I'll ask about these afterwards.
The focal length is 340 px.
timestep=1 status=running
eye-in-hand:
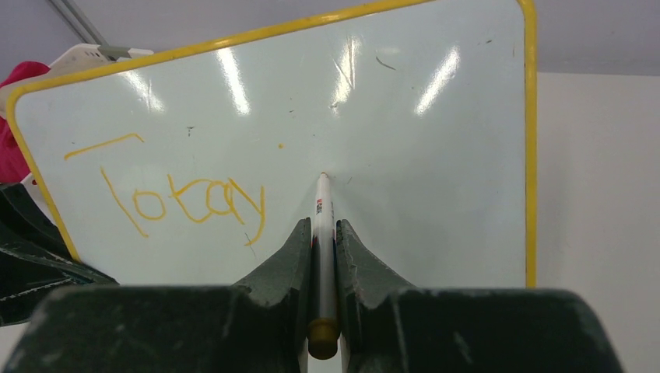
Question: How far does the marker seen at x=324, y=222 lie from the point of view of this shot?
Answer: It's 14.8 cm away.

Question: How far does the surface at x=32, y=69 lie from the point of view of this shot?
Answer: I'd estimate 54.9 cm.

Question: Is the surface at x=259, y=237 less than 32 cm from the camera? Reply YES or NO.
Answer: YES

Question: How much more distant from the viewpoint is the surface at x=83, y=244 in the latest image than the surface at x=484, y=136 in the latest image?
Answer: Roughly 7.7 cm farther from the camera.

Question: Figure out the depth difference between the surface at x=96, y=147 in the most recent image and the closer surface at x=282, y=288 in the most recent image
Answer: Estimated 16.2 cm.

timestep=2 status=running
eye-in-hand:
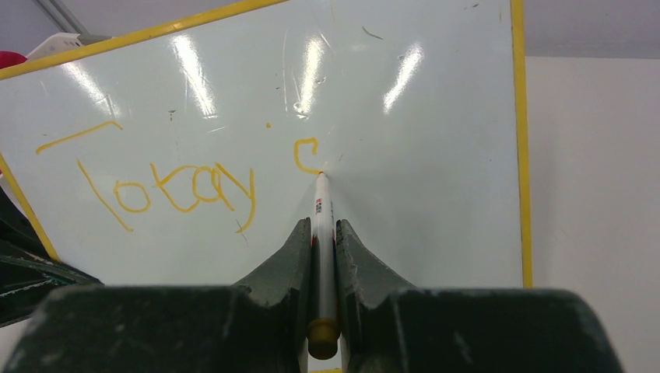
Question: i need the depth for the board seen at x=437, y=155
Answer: Close to 19.6 cm.

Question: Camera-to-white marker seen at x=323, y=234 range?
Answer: 13.5 cm, roughly.

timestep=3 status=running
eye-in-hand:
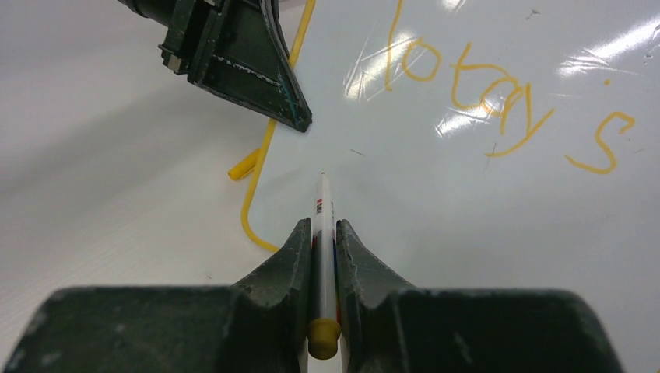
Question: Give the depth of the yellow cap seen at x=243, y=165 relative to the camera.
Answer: 34.2 cm or so.

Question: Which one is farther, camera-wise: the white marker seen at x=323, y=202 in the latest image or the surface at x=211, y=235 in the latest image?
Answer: That would be the surface at x=211, y=235 in the latest image.

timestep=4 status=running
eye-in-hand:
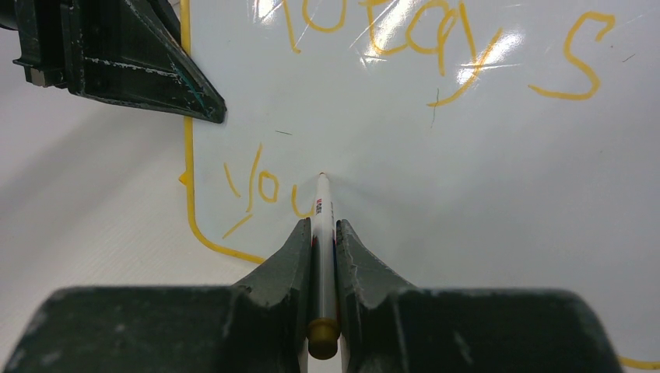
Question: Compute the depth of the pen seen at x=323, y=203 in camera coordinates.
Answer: 17.1 cm or so.

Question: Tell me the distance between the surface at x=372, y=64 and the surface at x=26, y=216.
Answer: I get 33.3 cm.

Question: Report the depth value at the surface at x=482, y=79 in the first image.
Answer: It's 18.2 cm away.

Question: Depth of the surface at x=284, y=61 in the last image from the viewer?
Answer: Estimated at 19.8 cm.

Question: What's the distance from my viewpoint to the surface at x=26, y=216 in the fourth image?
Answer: It's roughly 30.2 cm from the lens.

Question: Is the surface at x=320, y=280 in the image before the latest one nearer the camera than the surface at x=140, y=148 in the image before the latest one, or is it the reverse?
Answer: That's the surface at x=320, y=280 in the image before the latest one.

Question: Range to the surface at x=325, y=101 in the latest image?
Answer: Roughly 20.2 cm from the viewpoint.

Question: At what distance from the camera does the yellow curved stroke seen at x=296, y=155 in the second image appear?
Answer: 21.2 cm from the camera.

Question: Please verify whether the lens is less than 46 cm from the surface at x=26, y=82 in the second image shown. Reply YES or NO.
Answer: YES

